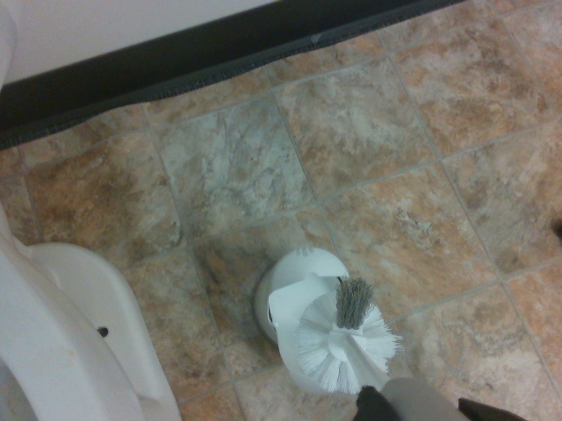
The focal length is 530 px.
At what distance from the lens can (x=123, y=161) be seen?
2.660 feet

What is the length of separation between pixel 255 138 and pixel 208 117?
8.1 cm

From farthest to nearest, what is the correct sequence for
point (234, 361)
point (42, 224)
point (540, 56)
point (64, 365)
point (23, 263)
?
point (540, 56)
point (42, 224)
point (234, 361)
point (23, 263)
point (64, 365)

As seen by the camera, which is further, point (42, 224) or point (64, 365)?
point (42, 224)

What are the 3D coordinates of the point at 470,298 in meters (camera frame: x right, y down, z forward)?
(0.261, 0.131, 0.746)

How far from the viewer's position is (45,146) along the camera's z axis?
2.693 feet

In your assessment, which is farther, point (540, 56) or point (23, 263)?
point (540, 56)

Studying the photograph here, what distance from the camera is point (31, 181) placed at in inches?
31.64

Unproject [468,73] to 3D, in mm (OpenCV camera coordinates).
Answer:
(297, -211, 858)

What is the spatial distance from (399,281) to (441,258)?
69mm

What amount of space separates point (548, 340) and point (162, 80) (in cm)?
67.6

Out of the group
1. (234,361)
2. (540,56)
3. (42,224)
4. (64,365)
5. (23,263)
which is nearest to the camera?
(64,365)

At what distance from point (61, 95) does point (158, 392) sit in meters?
0.445

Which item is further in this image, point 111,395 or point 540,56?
point 540,56

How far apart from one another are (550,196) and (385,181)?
242mm

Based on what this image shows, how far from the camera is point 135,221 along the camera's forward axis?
0.785 metres

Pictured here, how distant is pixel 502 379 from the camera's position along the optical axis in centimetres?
71.1

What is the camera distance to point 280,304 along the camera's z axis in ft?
2.025

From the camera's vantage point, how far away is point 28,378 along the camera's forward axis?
35.7cm

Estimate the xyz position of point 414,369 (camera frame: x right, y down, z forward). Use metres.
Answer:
(0.176, 0.221, 0.716)

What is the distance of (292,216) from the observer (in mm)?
787

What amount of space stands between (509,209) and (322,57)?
0.371 meters

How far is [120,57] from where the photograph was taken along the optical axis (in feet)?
2.476
